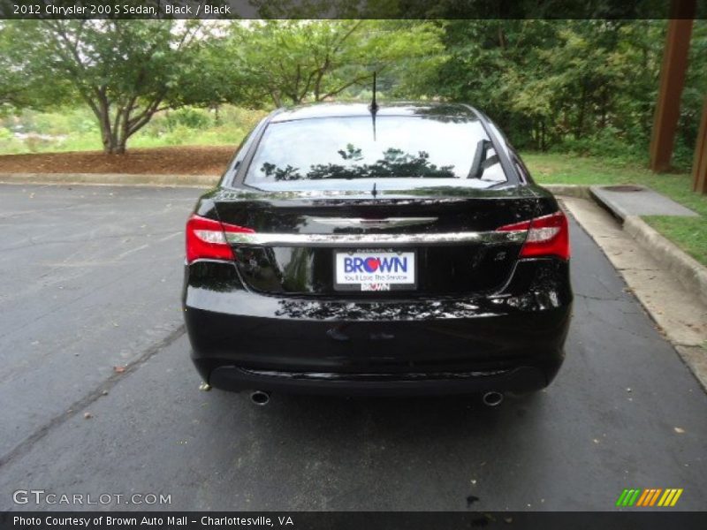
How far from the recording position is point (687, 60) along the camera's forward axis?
412 inches

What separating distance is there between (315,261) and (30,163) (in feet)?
43.8

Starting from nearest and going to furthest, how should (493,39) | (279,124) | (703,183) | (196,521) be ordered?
(196,521) → (279,124) → (703,183) → (493,39)

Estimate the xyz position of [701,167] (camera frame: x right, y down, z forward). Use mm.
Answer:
(5270, -1480, 8117)

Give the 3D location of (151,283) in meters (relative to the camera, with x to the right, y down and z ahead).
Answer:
(-1.82, 0.17, 4.82)

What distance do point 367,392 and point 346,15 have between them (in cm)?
1214

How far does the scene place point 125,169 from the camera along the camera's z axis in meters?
12.3

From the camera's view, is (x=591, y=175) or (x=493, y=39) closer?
(x=591, y=175)

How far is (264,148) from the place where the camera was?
9.37 feet

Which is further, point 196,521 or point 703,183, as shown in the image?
point 703,183

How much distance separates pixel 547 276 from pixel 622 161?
11.6 meters

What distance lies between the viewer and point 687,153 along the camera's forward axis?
1173 cm

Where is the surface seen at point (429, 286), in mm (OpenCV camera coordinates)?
(310, 89, 2197)

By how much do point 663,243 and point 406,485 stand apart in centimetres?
429

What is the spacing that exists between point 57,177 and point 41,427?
10.4 meters

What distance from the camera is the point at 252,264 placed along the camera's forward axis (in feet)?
7.38

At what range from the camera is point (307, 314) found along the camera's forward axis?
2.19m

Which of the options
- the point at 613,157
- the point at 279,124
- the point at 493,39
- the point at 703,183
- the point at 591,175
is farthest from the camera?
the point at 493,39

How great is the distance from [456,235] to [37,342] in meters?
3.07

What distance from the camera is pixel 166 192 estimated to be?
33.0ft

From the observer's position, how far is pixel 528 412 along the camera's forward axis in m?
2.78

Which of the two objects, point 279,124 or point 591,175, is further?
point 591,175

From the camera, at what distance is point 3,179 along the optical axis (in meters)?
11.7
